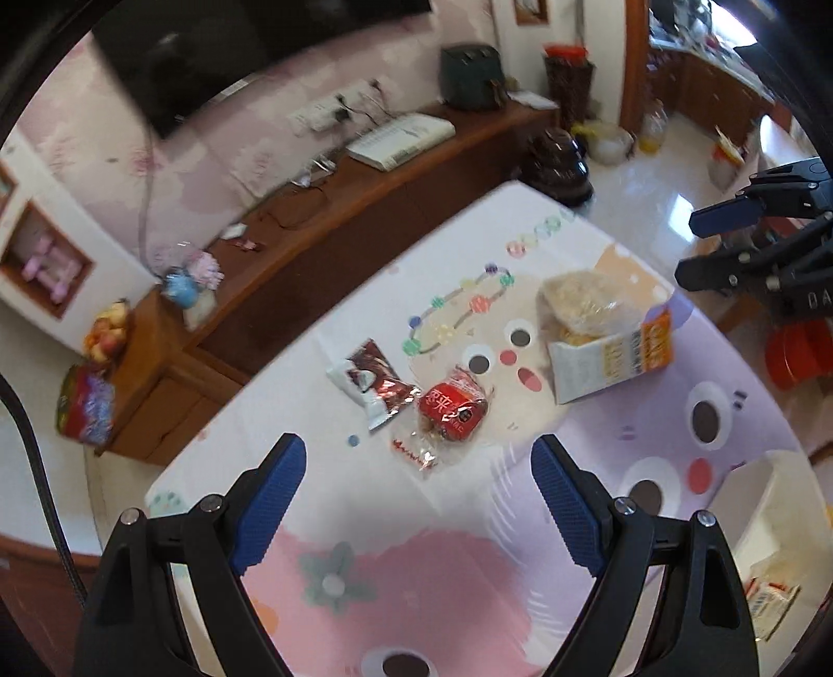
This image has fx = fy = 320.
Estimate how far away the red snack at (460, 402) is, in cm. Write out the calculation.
Real size ≈ 4.8 cm
Endpoints: (433, 427), (480, 385)
Size in the image = √((480 − 433)² + (427 − 385)²) = 63 px
Distance = focal length × real size ÷ size in the image = 320 × 4.8 ÷ 63 = 24.4 cm
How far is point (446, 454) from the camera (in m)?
0.25
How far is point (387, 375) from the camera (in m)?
0.27
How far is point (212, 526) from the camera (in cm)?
6.2
